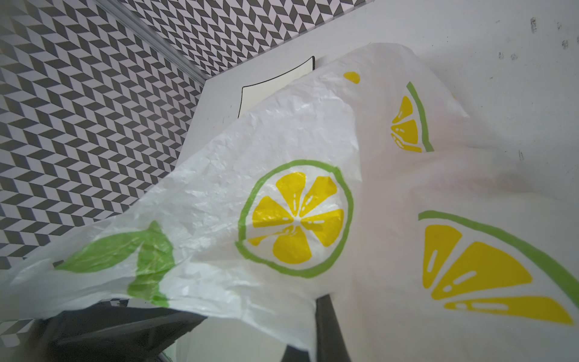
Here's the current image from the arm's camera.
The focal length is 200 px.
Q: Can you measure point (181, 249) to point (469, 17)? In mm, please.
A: approximately 408 mm
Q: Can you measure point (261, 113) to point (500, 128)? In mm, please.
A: approximately 252 mm
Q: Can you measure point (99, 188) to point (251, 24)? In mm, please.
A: approximately 576 mm
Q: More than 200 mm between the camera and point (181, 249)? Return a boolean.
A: false
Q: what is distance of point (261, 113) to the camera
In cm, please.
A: approximately 14 cm
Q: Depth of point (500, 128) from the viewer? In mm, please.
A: approximately 217 mm
